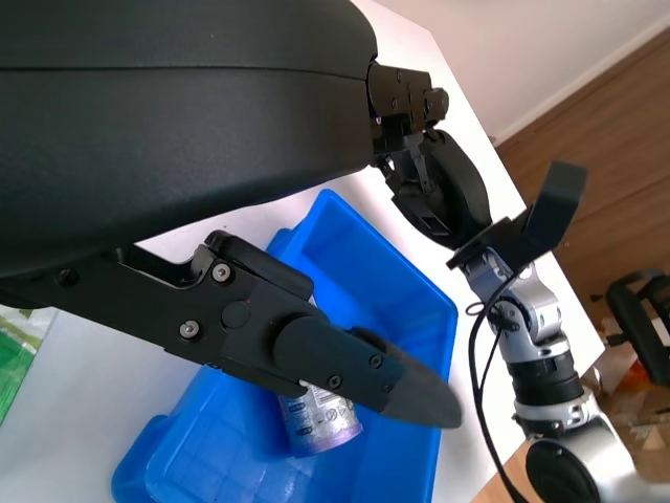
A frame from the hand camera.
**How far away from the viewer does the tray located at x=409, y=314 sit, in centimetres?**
35.9 centimetres

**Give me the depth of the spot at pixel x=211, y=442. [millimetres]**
241 millimetres

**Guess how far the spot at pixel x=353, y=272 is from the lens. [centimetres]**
34.2 centimetres

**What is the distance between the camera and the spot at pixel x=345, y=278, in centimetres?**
34.8 centimetres

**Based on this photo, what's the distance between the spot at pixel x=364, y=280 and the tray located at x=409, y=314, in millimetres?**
53 millimetres

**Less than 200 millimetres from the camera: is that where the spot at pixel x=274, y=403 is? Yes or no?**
no

